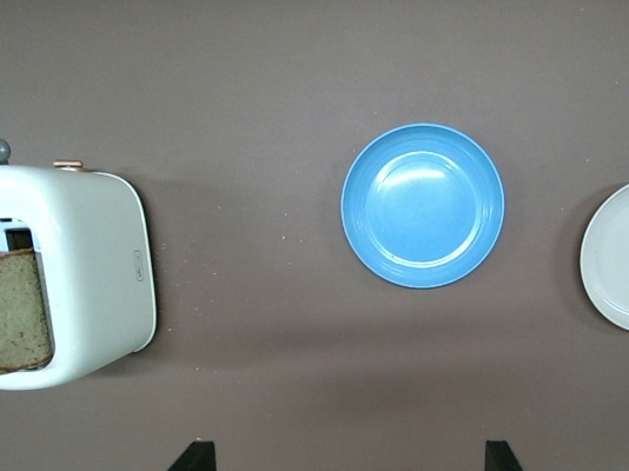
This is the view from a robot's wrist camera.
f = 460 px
The blue plate at (422,203): which way does the bread slice have to move to get there, right or left?
right

Quick check: if the gripper pushes 10 centimetres straight ahead, do the fingertips stop short of the bread slice?
yes

When the bread slice is moved to the blue plate at (422,203), is the motion up or down in the image?
up

fingertips short of the blue plate at (422,203) after moving the gripper 20 centimetres forward?
yes

